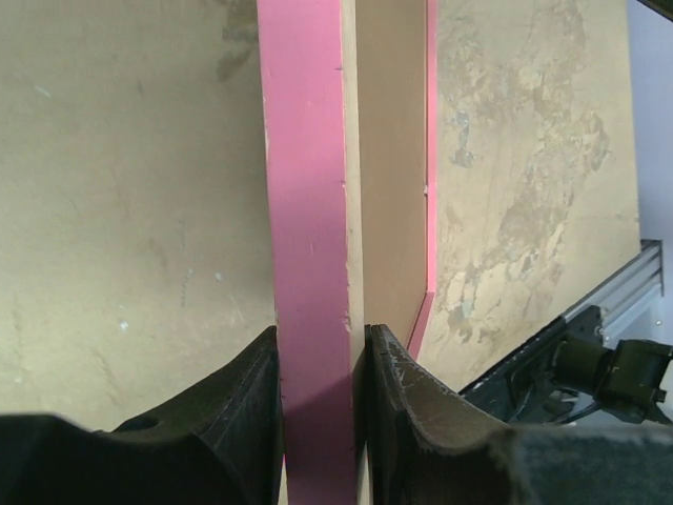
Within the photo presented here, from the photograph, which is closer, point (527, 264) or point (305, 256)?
point (305, 256)

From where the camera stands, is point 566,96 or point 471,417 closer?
point 471,417

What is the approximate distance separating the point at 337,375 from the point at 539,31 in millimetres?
526

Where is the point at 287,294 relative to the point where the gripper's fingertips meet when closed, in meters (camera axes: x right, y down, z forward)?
(-0.010, -0.016, -0.037)

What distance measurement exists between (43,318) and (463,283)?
14.67 inches

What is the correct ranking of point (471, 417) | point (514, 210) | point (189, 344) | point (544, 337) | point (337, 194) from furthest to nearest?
1. point (544, 337)
2. point (514, 210)
3. point (189, 344)
4. point (337, 194)
5. point (471, 417)

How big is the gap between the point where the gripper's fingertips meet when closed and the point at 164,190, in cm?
21.0

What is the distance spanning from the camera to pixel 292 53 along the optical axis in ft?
0.326

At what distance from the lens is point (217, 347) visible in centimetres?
34.3

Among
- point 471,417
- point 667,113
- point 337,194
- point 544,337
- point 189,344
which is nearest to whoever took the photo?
point 471,417

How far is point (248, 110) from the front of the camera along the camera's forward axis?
13.09 inches

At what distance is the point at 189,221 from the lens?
0.322 m

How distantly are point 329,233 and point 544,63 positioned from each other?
51.1 cm

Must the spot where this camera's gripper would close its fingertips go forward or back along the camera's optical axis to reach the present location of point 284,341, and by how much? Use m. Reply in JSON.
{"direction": "back", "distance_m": 0.035}

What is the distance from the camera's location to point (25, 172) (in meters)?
0.269

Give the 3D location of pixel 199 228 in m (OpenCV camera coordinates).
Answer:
(-0.098, -0.017, 0.326)

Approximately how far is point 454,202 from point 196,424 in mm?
417

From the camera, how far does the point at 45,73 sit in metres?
0.268

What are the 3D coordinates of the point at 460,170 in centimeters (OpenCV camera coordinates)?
(12.6, -8.3, 45.6)

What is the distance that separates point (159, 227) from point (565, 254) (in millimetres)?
496

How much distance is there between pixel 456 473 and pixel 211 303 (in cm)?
31.0

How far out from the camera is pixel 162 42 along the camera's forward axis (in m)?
0.298

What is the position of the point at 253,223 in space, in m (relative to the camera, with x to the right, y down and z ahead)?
(-0.062, -0.022, 0.345)

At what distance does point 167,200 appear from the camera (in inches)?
12.29

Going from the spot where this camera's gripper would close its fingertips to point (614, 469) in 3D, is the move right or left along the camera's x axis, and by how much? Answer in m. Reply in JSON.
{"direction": "right", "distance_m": 0.021}

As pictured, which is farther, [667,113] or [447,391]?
[667,113]

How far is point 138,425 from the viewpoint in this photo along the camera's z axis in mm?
71
